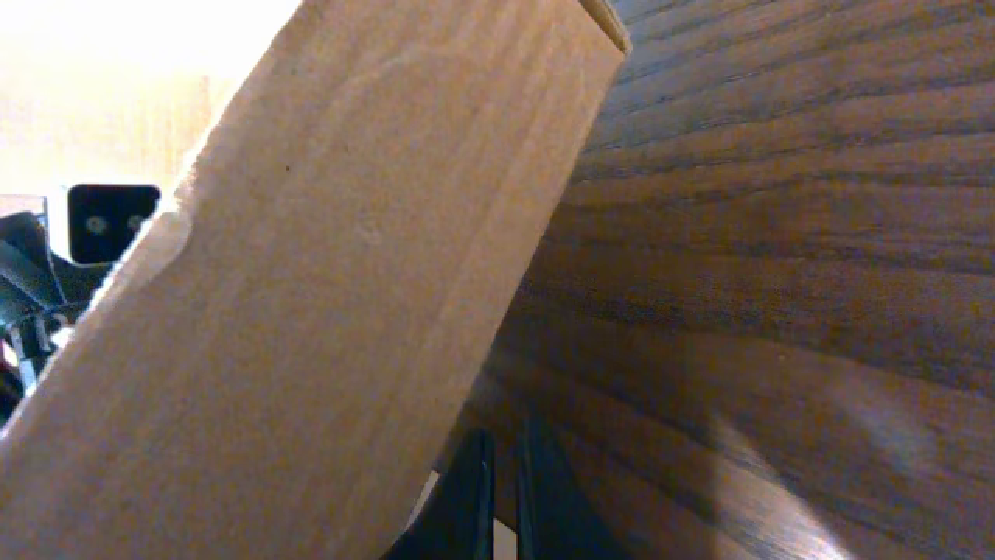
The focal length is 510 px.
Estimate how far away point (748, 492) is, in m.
0.090
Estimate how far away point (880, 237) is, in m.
0.071
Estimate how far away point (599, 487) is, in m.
0.122
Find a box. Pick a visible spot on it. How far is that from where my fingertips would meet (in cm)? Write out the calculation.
Where the fingertips would meet: pixel (492, 463), depth ~ 9.5 cm
Box: pixel (316, 425), depth ~ 6.6 cm
Forward = object depth - fingertip depth = 6.6 - 9.5 = -2.9 cm
Right of the fingertips ~ -2.3 cm
Down from the fingertips ~ -1.6 cm
Straight-line distance = sqrt(forward**2 + right**2 + down**2) = sqrt((-2.9)**2 + (-2.3)**2 + (-1.6)**2) = 4.0 cm
